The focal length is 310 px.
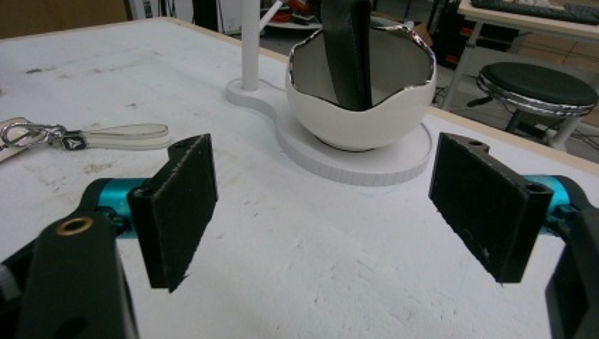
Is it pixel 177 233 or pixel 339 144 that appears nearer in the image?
pixel 177 233

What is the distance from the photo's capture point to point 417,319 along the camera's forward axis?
18.4 centimetres

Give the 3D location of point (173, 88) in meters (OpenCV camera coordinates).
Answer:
(-0.163, -0.104, 0.394)

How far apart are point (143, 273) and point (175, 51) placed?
41.3 cm

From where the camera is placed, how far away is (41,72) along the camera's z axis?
1.299 feet

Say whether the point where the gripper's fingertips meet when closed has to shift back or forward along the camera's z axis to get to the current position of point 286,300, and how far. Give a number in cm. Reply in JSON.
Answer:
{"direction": "forward", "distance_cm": 7.4}

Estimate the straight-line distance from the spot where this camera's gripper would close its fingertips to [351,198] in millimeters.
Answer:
155

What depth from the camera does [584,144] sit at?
1781 mm

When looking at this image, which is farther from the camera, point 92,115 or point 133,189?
point 92,115

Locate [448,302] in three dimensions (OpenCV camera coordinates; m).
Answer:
(0.095, 0.085, 0.194)

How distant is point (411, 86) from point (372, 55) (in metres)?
0.09

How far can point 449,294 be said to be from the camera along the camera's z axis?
0.653 feet

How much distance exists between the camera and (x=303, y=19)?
115.77 inches

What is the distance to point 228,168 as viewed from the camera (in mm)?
278

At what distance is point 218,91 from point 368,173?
0.23 m

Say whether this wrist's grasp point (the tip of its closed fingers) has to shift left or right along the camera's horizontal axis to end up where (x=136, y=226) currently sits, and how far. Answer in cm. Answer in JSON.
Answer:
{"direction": "left", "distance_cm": 4.7}

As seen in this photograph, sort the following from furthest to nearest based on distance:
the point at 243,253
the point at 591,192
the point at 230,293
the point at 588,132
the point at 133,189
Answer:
the point at 588,132 → the point at 591,192 → the point at 243,253 → the point at 230,293 → the point at 133,189

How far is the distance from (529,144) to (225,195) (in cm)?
37.2

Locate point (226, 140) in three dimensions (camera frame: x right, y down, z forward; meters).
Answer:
(-0.074, -0.029, 0.312)

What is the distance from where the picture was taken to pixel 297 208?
0.811 ft

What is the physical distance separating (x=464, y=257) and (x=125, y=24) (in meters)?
0.68

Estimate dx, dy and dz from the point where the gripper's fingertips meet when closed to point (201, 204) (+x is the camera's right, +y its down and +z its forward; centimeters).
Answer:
(-4.0, 0.5, -1.5)

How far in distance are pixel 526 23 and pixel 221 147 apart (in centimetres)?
127.8

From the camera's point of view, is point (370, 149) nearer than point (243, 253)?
No

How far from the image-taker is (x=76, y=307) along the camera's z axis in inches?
1.83

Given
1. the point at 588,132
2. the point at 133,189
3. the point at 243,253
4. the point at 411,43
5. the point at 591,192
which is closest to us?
the point at 133,189

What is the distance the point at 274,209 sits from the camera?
24.4cm
